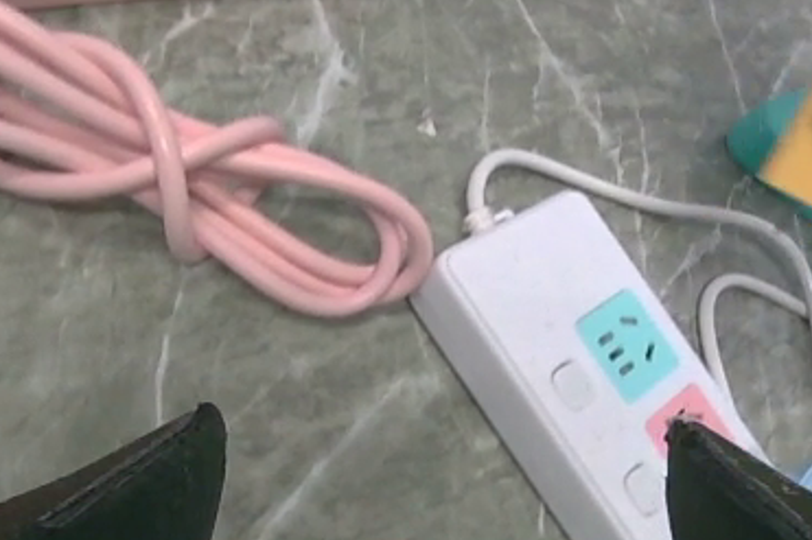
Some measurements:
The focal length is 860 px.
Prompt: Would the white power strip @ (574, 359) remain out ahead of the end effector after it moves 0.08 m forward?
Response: Yes

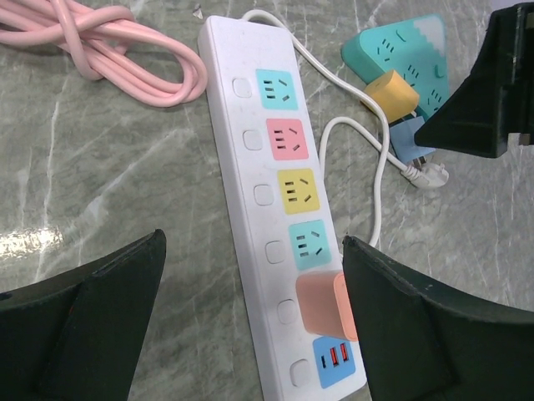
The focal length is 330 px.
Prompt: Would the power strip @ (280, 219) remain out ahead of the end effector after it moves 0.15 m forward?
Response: No

